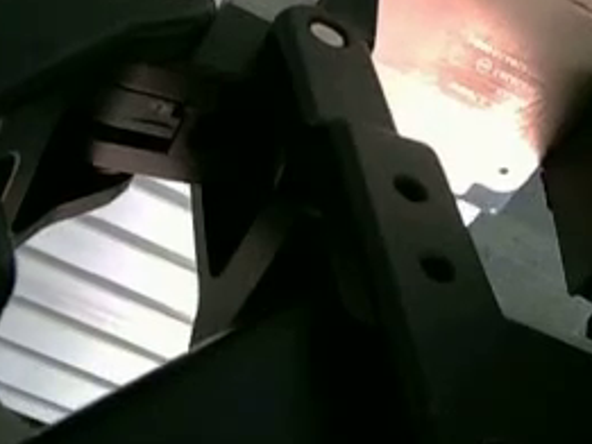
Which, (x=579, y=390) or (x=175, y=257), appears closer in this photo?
(x=579, y=390)

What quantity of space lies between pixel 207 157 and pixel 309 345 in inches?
1.56

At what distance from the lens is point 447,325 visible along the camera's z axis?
0.07m

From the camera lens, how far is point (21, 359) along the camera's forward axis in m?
0.58

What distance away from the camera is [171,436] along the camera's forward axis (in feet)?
0.22

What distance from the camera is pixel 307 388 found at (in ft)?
0.24

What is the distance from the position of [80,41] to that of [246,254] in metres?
0.03

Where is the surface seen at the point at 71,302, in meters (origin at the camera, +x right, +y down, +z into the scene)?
(-0.126, 0.044, 0.544)

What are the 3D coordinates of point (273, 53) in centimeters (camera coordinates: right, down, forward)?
(-0.3, -2.0, 10.5)

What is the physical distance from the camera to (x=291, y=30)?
10.4cm

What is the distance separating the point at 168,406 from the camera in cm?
6.8

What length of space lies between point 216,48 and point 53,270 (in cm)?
44.4

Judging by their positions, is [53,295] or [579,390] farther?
[53,295]

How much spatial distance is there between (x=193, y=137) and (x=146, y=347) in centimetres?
46.7

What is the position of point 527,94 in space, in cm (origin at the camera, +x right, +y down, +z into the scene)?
(3.8, -2.1, 14.5)

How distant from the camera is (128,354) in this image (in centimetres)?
56.8

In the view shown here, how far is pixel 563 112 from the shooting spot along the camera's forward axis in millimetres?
147

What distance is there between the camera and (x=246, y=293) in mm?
96

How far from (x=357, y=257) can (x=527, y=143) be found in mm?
82

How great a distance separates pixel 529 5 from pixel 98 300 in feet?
1.44
